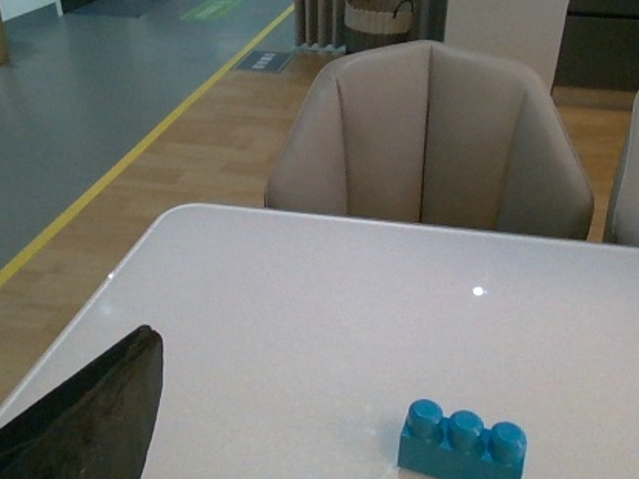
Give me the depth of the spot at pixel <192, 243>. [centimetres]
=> Its depth is about 80.1 cm.
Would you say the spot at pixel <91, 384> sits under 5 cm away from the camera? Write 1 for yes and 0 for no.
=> 0
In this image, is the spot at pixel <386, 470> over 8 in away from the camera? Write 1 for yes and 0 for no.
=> 1
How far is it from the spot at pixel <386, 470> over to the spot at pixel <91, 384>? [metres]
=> 0.452 m
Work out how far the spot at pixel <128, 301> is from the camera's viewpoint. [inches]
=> I'd say 27.4 in.
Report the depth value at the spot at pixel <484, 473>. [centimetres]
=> Somewhere near 45.7 cm.
